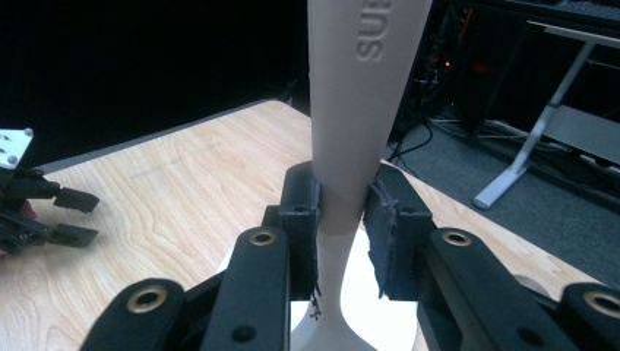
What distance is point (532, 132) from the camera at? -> 140.5 cm.
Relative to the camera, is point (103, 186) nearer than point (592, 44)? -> Yes.
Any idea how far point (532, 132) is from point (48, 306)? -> 169.4 cm.
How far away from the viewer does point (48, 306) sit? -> 31.0 cm.
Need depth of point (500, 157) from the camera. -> 169.8 cm.
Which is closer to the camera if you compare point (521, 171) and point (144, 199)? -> Point (144, 199).
